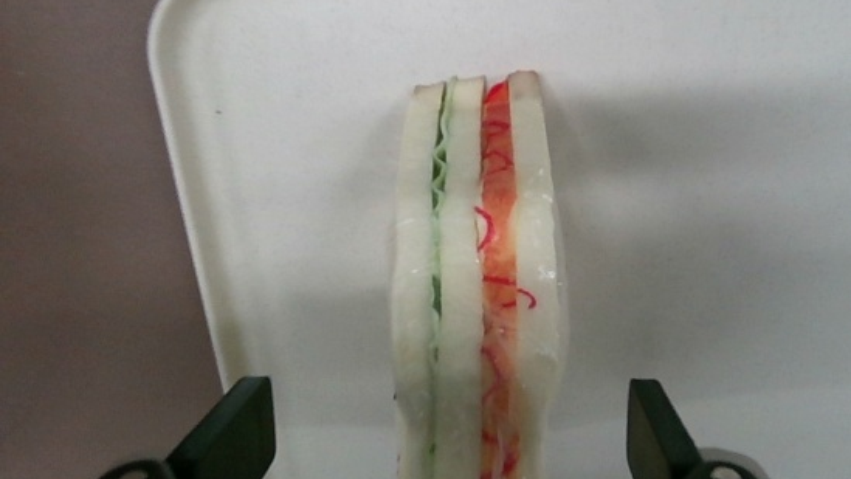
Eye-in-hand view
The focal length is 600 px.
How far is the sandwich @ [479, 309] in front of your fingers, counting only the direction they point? 0.3 inches.
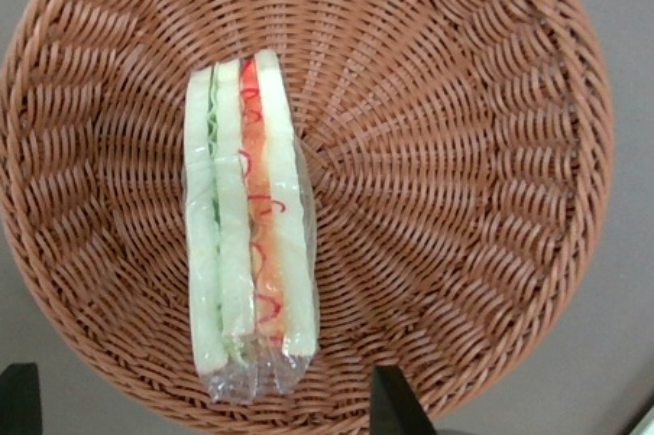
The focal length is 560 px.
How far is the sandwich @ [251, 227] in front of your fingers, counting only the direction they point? 2.9 inches.
